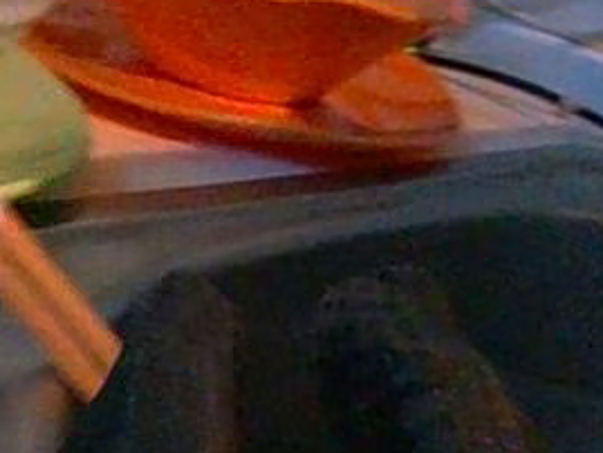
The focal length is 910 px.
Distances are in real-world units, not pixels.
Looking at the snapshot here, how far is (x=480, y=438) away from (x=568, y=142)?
422mm

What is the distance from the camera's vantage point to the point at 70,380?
184mm

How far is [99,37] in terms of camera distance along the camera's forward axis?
0.405 metres

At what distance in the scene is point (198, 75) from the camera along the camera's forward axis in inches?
14.74

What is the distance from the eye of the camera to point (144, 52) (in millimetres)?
381

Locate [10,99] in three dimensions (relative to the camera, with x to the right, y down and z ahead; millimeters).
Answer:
(-98, -42, 295)

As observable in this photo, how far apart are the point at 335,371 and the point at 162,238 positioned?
0.175 meters

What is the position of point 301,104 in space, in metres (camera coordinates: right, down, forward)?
(-0.001, -0.053, 0.395)

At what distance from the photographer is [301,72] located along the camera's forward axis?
0.369 metres

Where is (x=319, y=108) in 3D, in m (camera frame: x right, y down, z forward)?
(0.007, -0.051, 0.396)

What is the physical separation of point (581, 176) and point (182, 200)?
21.8 cm

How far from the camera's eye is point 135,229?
10.06 inches

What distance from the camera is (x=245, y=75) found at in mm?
370

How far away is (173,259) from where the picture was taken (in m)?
0.251

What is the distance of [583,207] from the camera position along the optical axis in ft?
1.303
